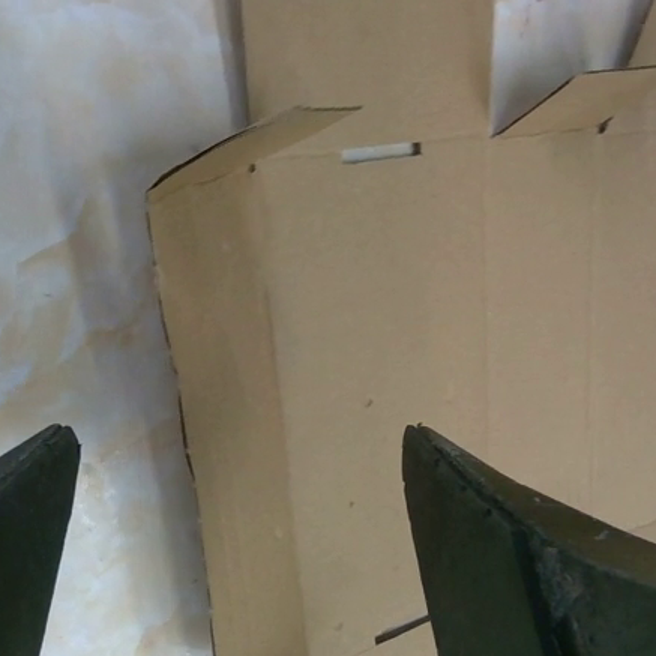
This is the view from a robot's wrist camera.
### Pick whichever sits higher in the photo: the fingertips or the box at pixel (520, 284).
The box at pixel (520, 284)

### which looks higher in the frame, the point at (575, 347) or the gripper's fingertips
The point at (575, 347)

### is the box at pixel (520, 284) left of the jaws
No

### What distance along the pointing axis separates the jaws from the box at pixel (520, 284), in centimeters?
9.3 centimeters

